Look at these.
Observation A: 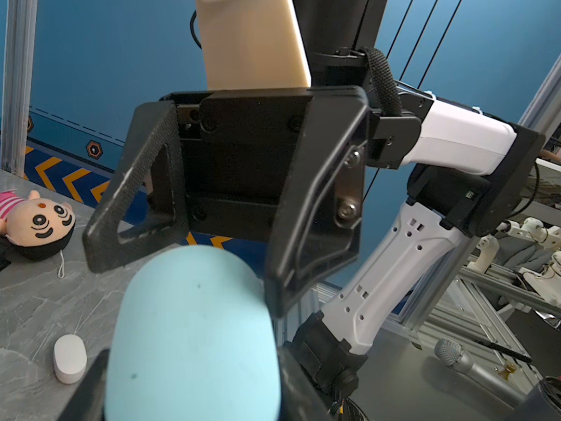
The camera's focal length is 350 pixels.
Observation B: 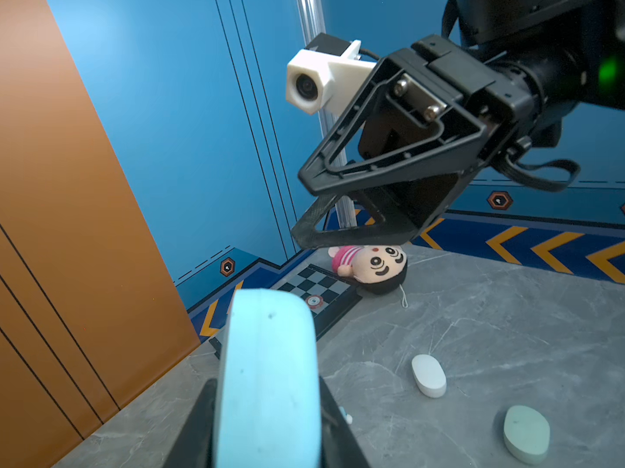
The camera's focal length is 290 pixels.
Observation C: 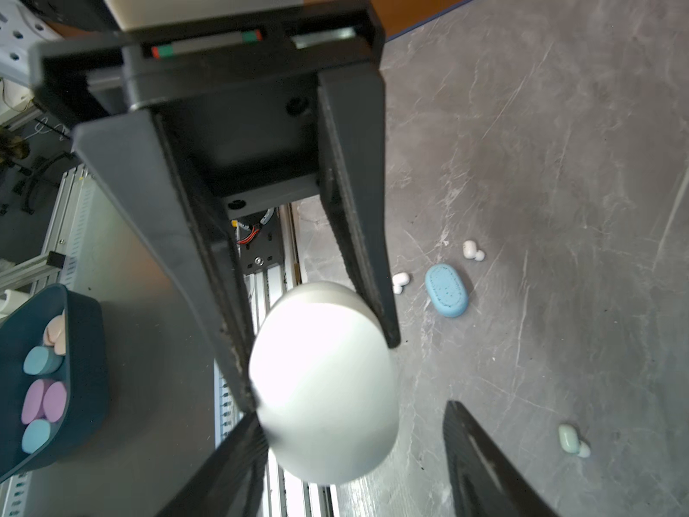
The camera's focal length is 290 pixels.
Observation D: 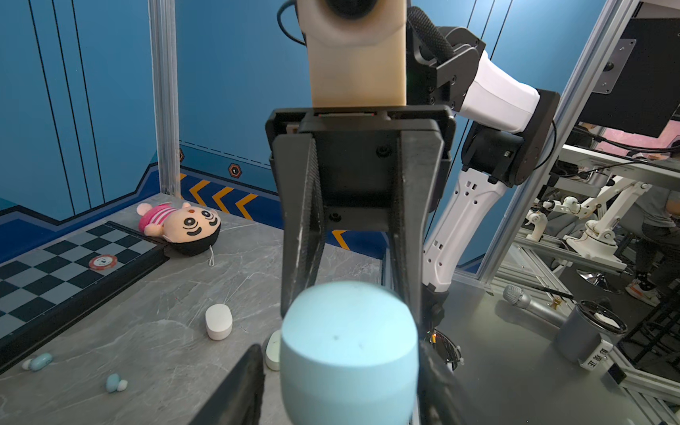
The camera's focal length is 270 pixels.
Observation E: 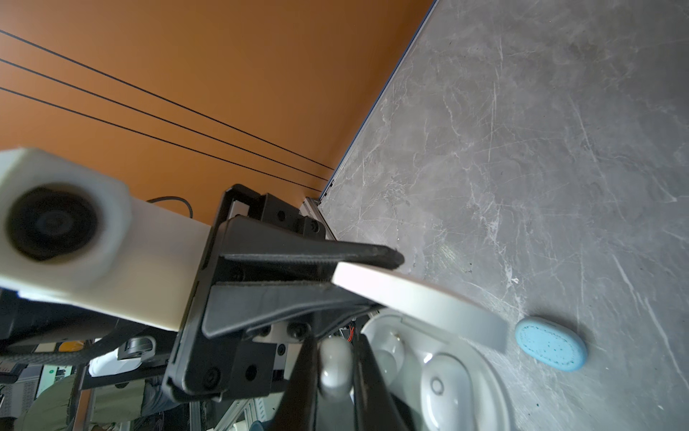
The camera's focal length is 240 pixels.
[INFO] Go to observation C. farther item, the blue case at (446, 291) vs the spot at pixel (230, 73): The blue case at (446, 291).
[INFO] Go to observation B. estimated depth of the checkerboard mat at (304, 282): 28.4 inches.
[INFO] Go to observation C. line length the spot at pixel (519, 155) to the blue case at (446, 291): 8.2 inches.
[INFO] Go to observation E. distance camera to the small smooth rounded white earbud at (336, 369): 3.2 inches.
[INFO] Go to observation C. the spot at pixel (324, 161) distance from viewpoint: 4.2 inches.
